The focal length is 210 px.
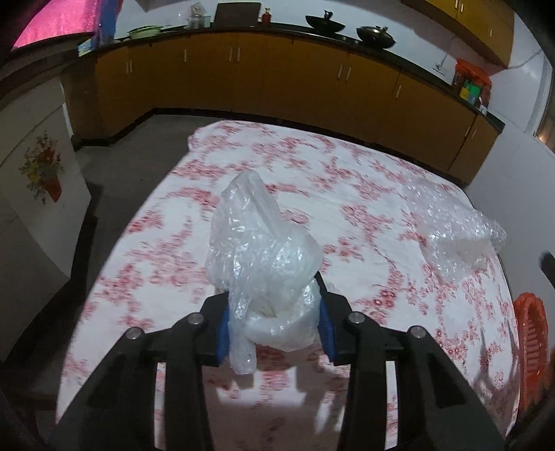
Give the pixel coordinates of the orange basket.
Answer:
(531, 343)

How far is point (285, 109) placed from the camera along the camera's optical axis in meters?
1.38

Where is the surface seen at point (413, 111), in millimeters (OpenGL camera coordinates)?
(1009, 850, -1158)

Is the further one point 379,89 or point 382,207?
point 379,89

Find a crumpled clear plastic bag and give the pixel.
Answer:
(258, 257)

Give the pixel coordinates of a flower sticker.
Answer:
(42, 167)

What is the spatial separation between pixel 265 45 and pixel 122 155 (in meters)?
1.18

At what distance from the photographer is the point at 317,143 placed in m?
0.33

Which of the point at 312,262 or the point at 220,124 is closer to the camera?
the point at 312,262

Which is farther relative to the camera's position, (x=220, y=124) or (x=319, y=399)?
(x=220, y=124)

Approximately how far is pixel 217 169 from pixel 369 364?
24.8 centimetres

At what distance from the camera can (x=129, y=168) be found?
988mm

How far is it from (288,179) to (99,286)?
232 millimetres

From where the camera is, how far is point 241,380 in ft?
0.36

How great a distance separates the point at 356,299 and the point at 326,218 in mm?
91

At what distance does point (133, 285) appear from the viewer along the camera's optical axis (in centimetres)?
13.9

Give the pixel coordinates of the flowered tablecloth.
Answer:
(167, 243)

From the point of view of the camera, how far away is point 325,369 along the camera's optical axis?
12.2 centimetres

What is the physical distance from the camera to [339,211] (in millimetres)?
228

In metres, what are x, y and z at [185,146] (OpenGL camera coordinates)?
(-0.566, 0.499, -1.172)

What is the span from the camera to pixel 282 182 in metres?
0.25
